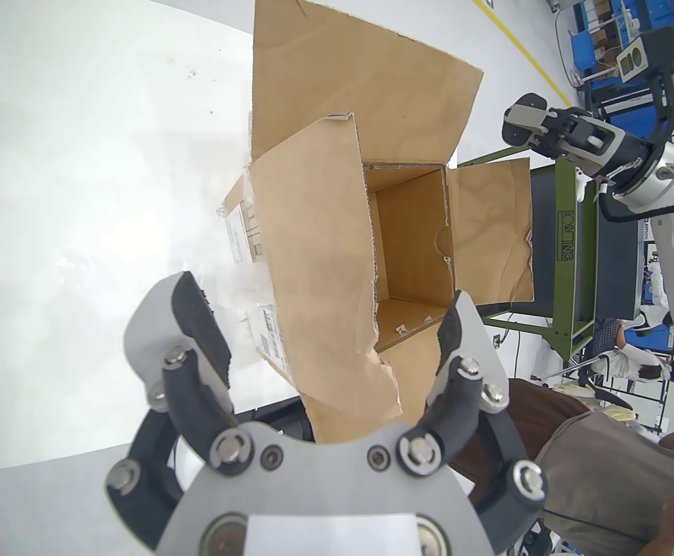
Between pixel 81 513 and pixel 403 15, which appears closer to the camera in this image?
pixel 81 513

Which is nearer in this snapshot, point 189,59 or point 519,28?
point 189,59

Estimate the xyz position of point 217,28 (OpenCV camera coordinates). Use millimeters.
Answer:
(-163, -376, 345)

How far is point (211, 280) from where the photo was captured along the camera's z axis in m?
0.364

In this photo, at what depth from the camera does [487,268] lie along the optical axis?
15.96 inches

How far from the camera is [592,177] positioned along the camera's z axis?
0.259 metres

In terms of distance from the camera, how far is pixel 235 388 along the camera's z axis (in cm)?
38.2

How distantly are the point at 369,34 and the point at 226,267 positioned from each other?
31.7 centimetres

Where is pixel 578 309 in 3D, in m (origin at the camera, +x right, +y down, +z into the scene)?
(0.995, 0.111, 0.930)

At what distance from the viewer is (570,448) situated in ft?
1.806

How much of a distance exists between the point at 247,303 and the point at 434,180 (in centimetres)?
35.3

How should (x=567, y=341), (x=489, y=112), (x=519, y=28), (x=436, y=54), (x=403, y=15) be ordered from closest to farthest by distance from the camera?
1. (x=436, y=54)
2. (x=567, y=341)
3. (x=403, y=15)
4. (x=489, y=112)
5. (x=519, y=28)

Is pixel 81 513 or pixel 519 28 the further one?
pixel 519 28

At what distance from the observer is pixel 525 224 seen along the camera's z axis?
0.381 m

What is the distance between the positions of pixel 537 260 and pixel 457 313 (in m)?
1.230

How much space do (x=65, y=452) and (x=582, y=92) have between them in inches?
222.05

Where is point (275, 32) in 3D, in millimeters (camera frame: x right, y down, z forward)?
(-37, -180, 170)

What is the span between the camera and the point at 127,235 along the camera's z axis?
12.05 inches

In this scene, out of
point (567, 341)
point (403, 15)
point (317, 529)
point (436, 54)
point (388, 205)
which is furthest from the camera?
point (403, 15)

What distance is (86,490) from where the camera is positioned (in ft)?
0.948

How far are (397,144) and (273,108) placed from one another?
0.163 metres

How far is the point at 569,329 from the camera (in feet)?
2.519

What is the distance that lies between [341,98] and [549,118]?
232mm
